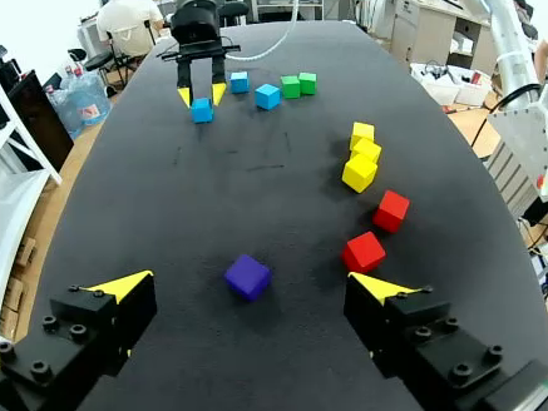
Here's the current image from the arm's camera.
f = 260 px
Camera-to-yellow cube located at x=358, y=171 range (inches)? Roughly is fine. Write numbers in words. Twelve inches
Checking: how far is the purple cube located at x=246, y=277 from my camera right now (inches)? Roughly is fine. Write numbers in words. Nine inches
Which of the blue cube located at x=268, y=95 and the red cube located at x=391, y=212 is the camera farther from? The blue cube
